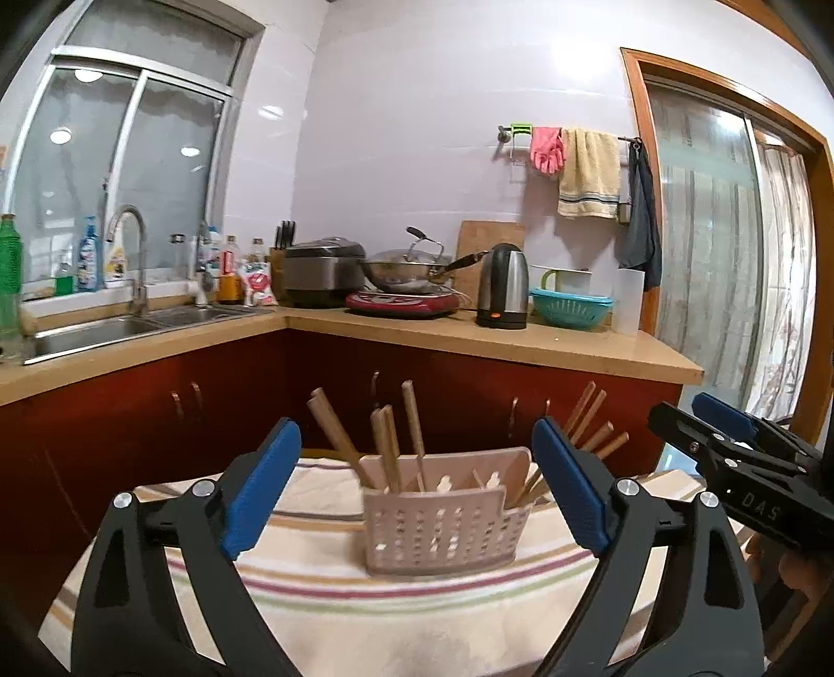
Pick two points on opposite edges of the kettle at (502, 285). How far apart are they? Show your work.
True size ≈ 13.6 cm
Edges: (479, 284), (528, 287)
Size in pixels = √((528 − 479)² + (287 − 284)²) = 49 px
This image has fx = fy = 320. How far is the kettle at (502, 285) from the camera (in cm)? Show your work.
Distance = focal length × true size ÷ size in pixels = 320 × 13.6 ÷ 49 = 88.8 cm
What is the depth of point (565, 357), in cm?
63.3
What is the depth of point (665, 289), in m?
1.16
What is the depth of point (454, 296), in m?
1.08
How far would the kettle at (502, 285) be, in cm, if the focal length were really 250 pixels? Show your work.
Distance = focal length × true size ÷ size in pixels = 250 × 13.6 ÷ 49 = 69.4 cm
